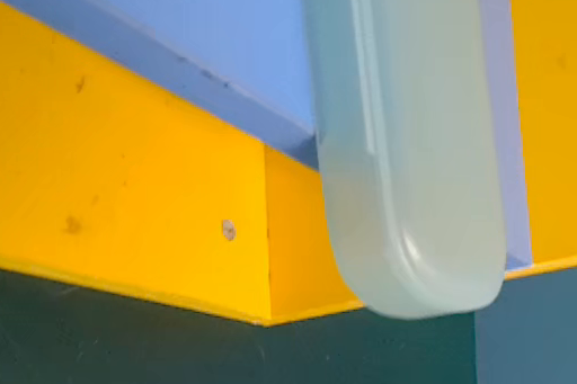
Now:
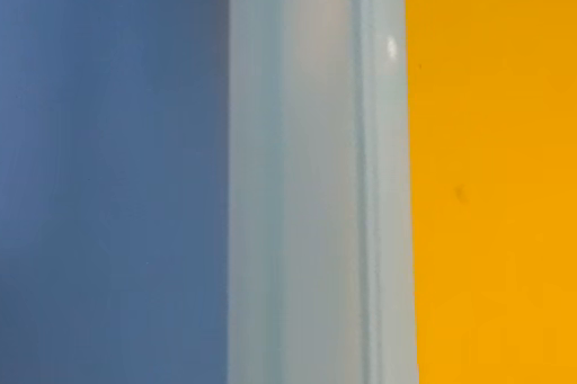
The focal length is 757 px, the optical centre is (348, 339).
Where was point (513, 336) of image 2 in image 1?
out of view
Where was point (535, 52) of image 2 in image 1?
out of view
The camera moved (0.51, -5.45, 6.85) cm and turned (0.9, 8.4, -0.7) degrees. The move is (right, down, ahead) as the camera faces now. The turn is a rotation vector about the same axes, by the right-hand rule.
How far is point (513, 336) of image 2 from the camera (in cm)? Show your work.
Same point in image 1: out of view, so can't triangulate
Depth by eye ~ 23.8 cm
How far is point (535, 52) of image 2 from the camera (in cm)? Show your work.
Same point in image 1: out of view, so can't triangulate
Depth by eye ~ 24.1 cm
